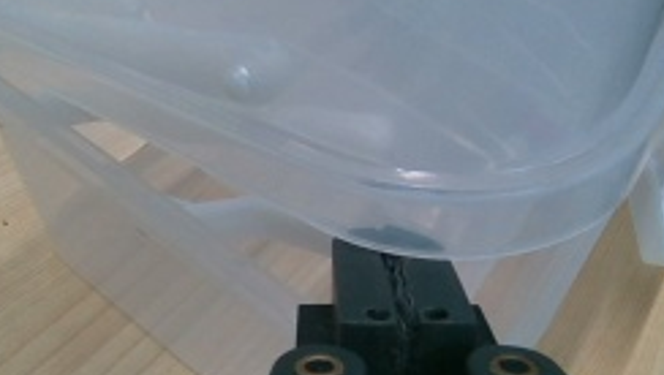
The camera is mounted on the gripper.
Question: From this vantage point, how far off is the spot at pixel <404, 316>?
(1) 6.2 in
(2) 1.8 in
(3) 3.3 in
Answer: 3

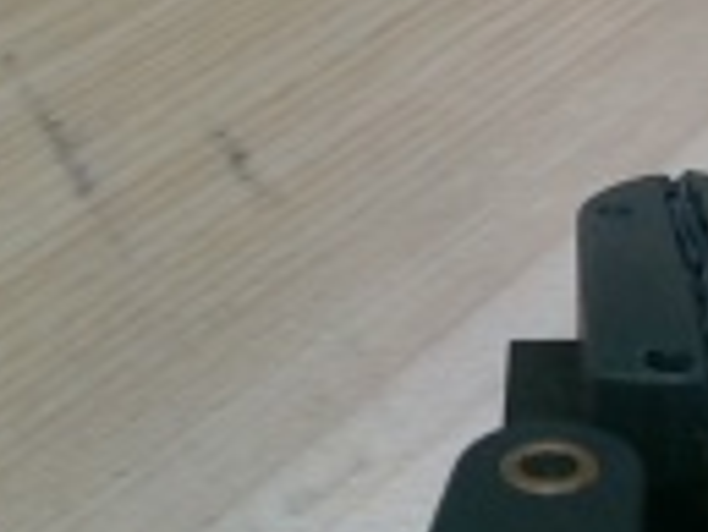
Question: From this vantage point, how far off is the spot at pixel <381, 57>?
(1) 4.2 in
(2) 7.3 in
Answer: 2

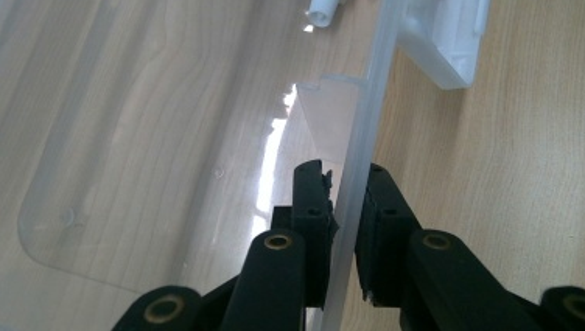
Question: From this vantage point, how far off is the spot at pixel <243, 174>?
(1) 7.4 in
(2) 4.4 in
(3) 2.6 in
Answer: 1

